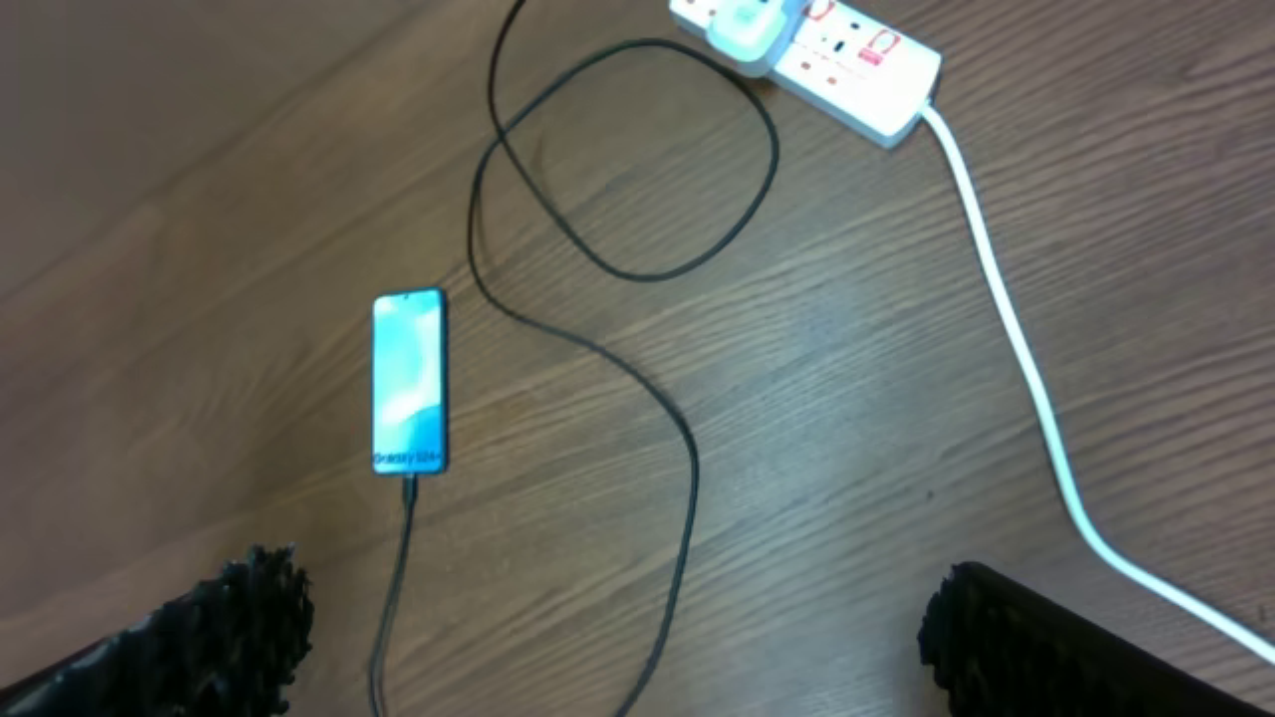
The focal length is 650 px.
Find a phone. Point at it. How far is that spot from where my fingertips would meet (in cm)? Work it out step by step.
Where the fingertips would meet: at (629, 593), depth ≈ 9.5 cm
Phone: at (409, 315), depth ≈ 56.3 cm
Ahead = object depth - fingertip depth = 56.3 - 9.5 = 46.8 cm
Right of the fingertips ≈ -19.3 cm
Down from the fingertips ≈ -7.0 cm
Total distance = sqrt(ahead^2 + right^2 + down^2) = sqrt(46.8^2 + (-19.3)^2 + (-7.0)^2) = 51.1 cm
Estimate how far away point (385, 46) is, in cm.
62.1
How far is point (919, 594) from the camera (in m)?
0.41
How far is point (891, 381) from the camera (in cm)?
43.2
